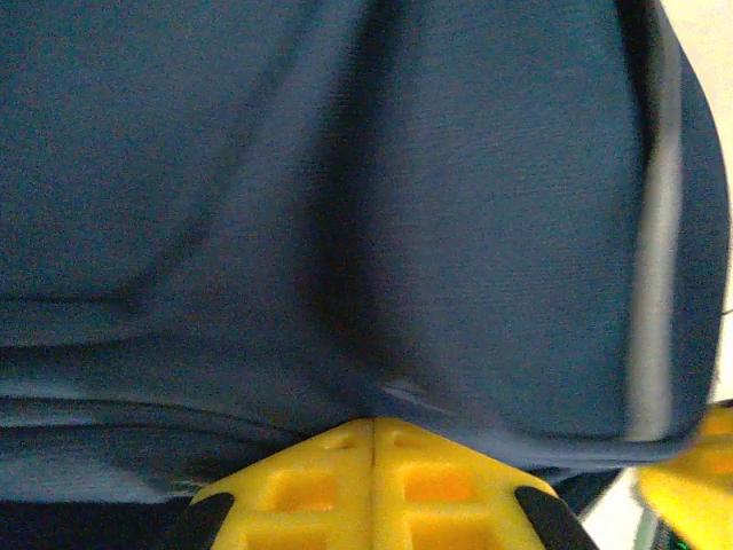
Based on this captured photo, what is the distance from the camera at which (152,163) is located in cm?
7.0

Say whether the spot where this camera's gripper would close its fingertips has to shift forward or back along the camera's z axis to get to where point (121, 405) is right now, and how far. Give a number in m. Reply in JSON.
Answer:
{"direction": "back", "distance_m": 0.022}

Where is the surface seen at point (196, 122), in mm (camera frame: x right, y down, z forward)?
(-27, -24, 72)

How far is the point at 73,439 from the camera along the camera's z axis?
0.070 m

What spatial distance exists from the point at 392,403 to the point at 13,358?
6.3 centimetres

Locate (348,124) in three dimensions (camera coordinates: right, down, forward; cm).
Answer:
(-0.3, -2.7, 8.2)

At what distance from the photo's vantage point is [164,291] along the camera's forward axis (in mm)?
73

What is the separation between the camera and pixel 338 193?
82 millimetres

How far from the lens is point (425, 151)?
87 millimetres

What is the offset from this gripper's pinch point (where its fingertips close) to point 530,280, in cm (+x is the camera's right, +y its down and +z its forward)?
(3.6, -3.3, 0.9)

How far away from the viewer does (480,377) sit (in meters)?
0.096

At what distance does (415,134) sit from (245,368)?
53 mm

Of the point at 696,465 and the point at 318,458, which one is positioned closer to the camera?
the point at 318,458

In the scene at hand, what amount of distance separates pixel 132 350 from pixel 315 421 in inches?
1.33

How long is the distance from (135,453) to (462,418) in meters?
0.061

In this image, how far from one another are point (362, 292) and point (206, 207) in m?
0.032

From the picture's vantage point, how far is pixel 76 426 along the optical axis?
0.071 m

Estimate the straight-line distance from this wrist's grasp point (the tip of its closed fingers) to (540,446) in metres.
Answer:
0.040

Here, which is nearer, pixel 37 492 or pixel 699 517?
pixel 37 492

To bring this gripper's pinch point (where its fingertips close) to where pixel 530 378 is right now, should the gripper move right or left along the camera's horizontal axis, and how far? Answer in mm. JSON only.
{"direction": "right", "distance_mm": 36}

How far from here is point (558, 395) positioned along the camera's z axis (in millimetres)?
107

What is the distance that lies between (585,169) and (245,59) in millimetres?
85

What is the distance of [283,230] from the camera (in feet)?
0.264

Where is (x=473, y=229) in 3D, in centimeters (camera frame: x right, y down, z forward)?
(2.2, -0.9, 9.4)
